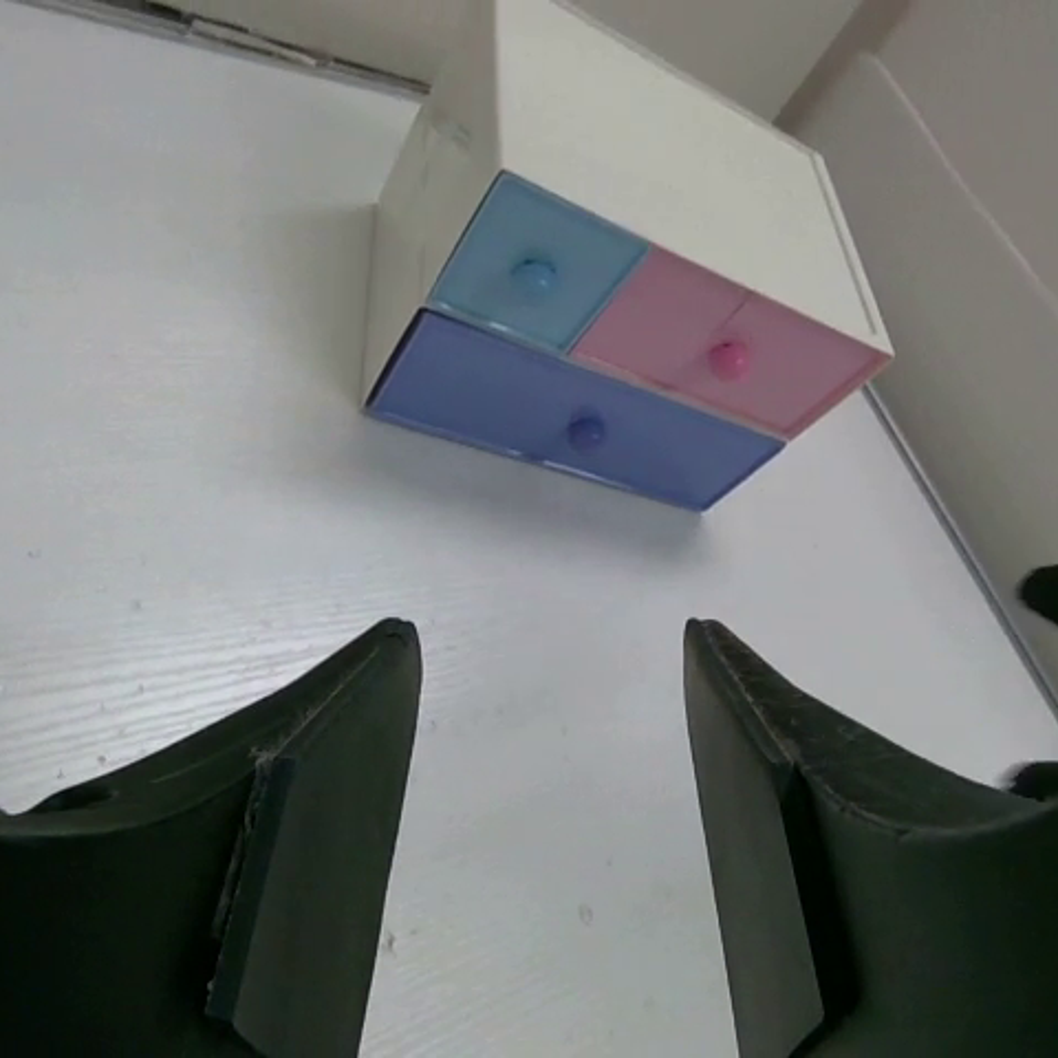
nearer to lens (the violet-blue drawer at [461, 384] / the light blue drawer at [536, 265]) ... light blue drawer
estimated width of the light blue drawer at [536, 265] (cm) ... 7.1
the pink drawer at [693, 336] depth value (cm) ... 41.9
